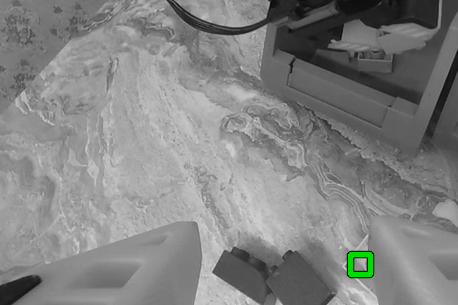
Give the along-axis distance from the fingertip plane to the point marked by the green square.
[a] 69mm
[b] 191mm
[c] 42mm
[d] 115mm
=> d
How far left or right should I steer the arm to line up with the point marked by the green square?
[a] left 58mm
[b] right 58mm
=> b
